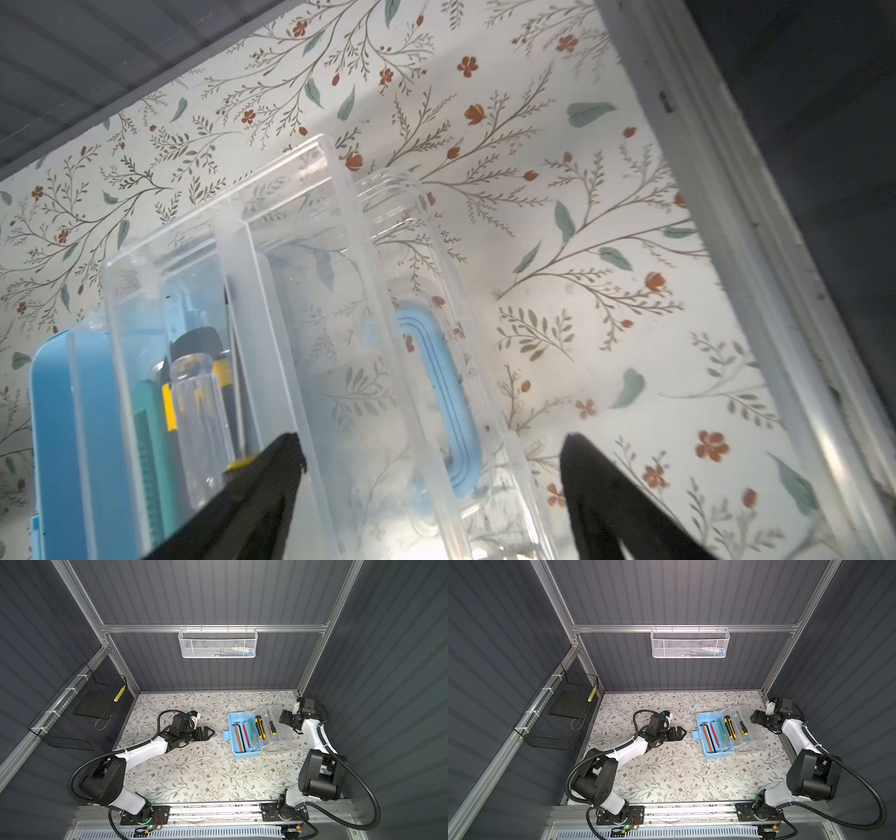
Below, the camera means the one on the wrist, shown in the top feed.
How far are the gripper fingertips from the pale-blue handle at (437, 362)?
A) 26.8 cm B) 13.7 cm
B
